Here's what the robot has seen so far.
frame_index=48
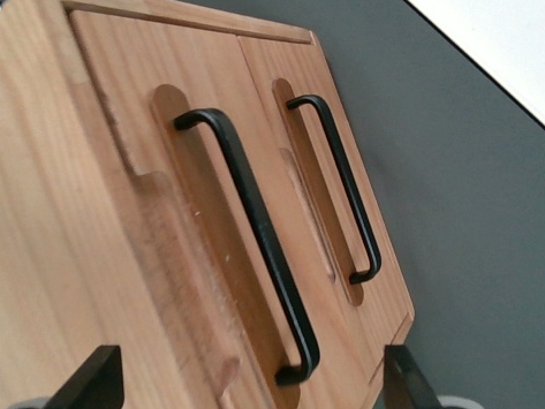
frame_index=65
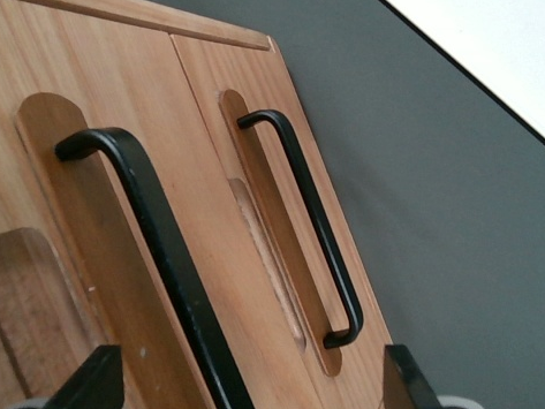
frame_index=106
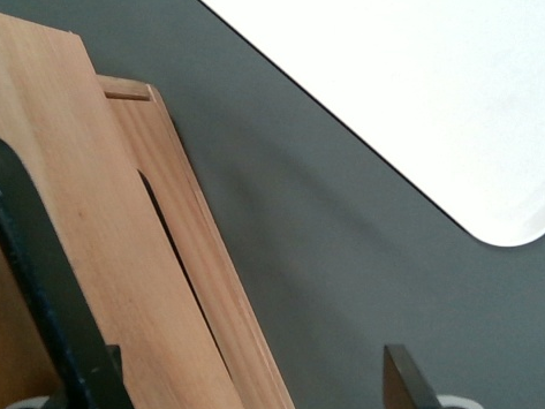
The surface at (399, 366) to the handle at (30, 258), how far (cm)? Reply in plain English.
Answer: They're about 10.1 cm apart.
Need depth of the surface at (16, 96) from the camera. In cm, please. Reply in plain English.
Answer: Its depth is about 17.6 cm.
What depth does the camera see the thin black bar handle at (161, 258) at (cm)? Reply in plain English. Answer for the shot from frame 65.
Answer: The camera is 15.4 cm from the thin black bar handle at (161, 258).
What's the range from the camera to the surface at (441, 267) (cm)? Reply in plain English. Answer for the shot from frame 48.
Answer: About 48.0 cm from the camera.
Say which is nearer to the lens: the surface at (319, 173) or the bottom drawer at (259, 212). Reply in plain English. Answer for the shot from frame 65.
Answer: Looks like the bottom drawer at (259, 212).
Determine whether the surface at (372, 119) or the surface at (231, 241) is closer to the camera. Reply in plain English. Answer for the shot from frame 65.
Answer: The surface at (231, 241), I think.
